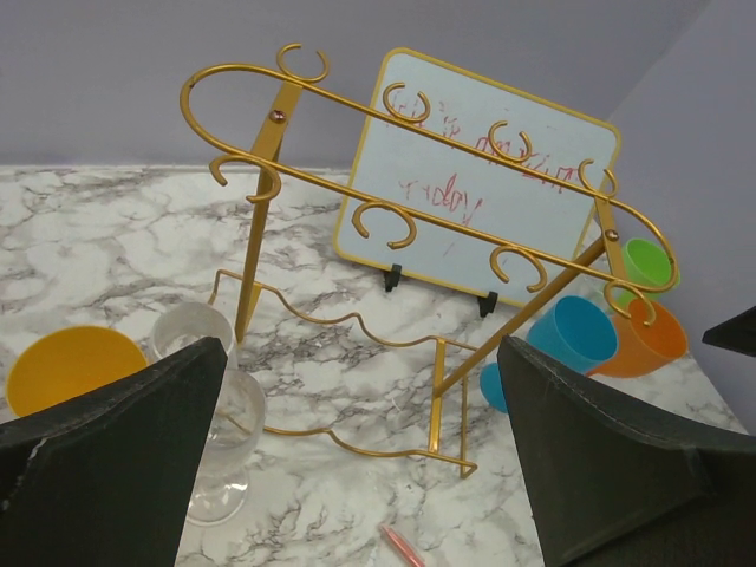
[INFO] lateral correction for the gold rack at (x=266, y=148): left
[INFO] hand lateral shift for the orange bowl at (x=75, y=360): left: 219 millimeters
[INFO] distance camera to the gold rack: 252 millimeters
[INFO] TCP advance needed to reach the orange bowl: 95 millimeters
